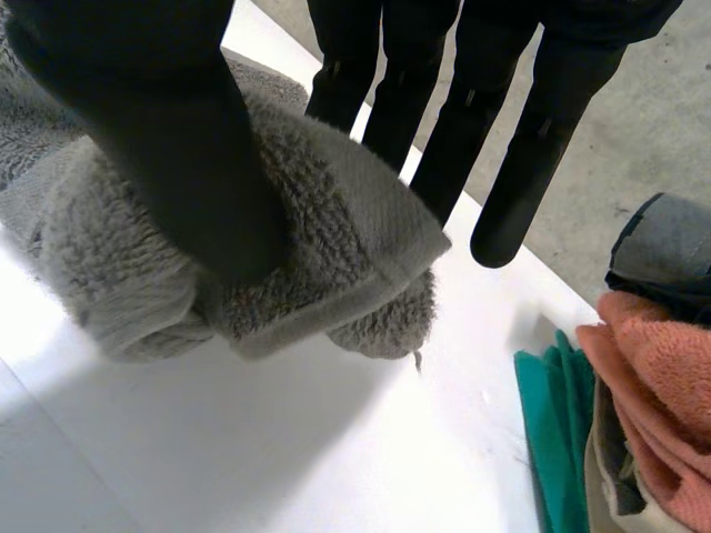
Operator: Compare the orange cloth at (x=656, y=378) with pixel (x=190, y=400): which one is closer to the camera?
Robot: pixel (x=190, y=400)
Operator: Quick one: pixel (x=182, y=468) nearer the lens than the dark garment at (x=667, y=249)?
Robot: yes
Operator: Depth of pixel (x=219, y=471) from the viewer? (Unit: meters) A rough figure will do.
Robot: 0.13 m
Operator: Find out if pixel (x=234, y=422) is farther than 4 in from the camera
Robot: yes
